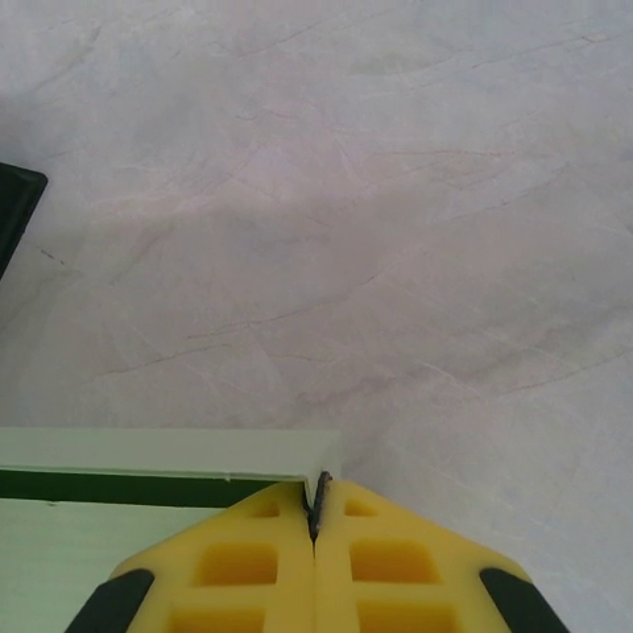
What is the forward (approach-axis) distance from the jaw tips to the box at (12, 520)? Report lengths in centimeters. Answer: The box at (12, 520): 1.9 centimeters.
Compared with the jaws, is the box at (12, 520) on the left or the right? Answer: The box at (12, 520)? left.
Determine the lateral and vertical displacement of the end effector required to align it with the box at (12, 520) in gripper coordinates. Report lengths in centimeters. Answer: The gripper should go 7.1 centimeters left and 2.4 centimeters down.
